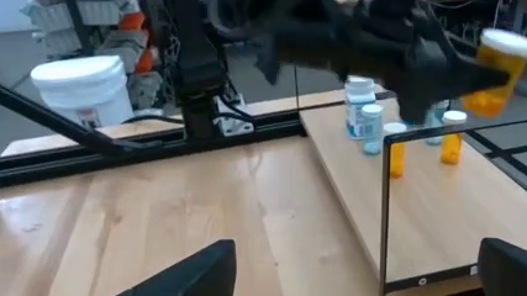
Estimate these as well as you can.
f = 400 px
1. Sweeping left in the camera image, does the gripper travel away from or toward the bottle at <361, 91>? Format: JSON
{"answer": "away from"}
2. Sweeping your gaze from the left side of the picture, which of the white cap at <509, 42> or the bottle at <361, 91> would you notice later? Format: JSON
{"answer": "the white cap"}
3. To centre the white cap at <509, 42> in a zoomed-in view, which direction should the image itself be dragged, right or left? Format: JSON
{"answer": "left"}
